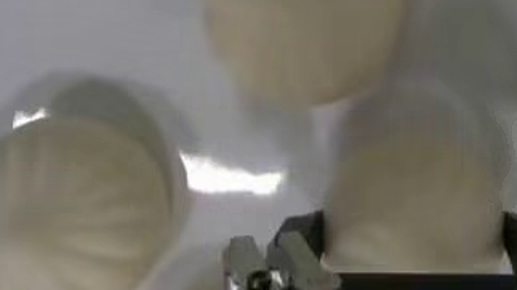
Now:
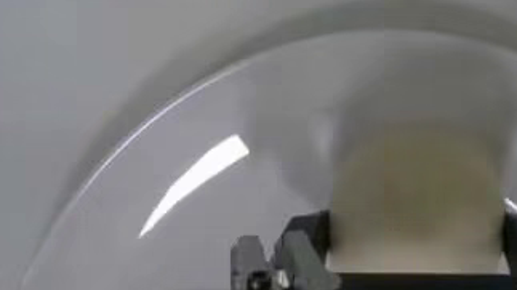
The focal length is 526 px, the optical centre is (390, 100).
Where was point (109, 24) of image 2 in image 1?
out of view
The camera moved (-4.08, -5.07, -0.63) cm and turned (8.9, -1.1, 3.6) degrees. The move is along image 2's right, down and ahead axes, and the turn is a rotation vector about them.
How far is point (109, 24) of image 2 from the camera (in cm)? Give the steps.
Same point in image 1: out of view, so can't triangulate
Depth by eye ≈ 24.5 cm
